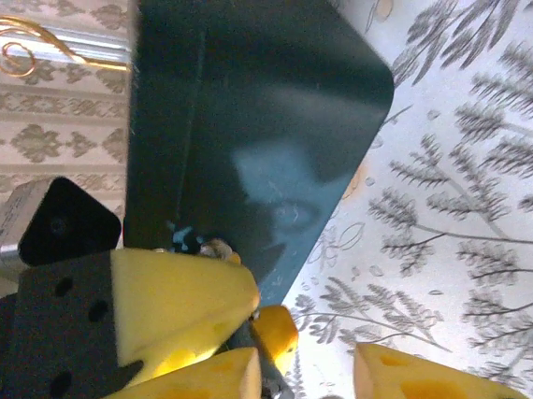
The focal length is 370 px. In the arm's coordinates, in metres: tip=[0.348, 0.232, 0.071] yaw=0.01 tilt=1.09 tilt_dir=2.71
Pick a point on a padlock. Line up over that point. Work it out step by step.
Padlock: pixel (220, 249)
Where the gripper would land: (450, 323)
Gap right in the picture ≈ -0.043 m
Gap up in the picture ≈ 0.026 m
Picture right, in the arm's axes = (cos(yaw), sin(yaw)) = (cos(0.01), sin(0.01)) = (1.000, 0.010)
Picture up, in the arm's axes = (-sin(yaw), cos(yaw)) = (-0.010, 1.000)
Move = gap right × picture right + gap up × picture up = -0.043 × (1.000, 0.010) + 0.026 × (-0.010, 1.000) = (-0.043, 0.026) m
Target = tip + move = (0.348, 0.232) + (-0.043, 0.026) = (0.305, 0.258) m
Length of the move = √((-0.043)² + 0.026²) = 0.050 m
Lined up before the move (within 0.02 m)? 0.050 ≥ 0.02, so no
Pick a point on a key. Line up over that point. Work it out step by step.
Key: pixel (272, 391)
Where the gripper would land: (450, 323)
Gap right in the picture ≈ -0.016 m
Gap up in the picture ≈ -0.014 m
Picture right, in the arm's axes = (cos(yaw), sin(yaw)) = (cos(0.01), sin(0.01)) = (1.000, 0.010)
Picture up, in the arm's axes = (-sin(yaw), cos(yaw)) = (-0.010, 1.000)
Move = gap right × picture right + gap up × picture up = -0.016 × (1.000, 0.010) + (-0.014) × (-0.010, 1.000) = (-0.016, -0.014) m
Target = tip + move = (0.348, 0.232) + (-0.016, -0.014) = (0.332, 0.218) m
Length of the move = √((-0.016)² + (-0.014)²) = 0.021 m
Lined up before the move (within 0.02 m)? 0.021 ≥ 0.02, so no
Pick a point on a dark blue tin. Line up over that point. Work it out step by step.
Dark blue tin: pixel (252, 131)
Where the gripper would land: (450, 323)
Gap right in the picture ≈ -0.015 m
Gap up in the picture ≈ 0.061 m
Picture right, in the arm's axes = (cos(yaw), sin(yaw)) = (cos(0.01), sin(0.01)) = (1.000, 0.010)
Picture up, in the arm's axes = (-sin(yaw), cos(yaw)) = (-0.010, 1.000)
Move = gap right × picture right + gap up × picture up = -0.015 × (1.000, 0.010) + 0.061 × (-0.010, 1.000) = (-0.016, 0.061) m
Target = tip + move = (0.348, 0.232) + (-0.016, 0.061) = (0.332, 0.293) m
Length of the move = √((-0.016)² + 0.061²) = 0.063 m
Lined up before the move (within 0.02 m)? 0.063 ≥ 0.02, so no
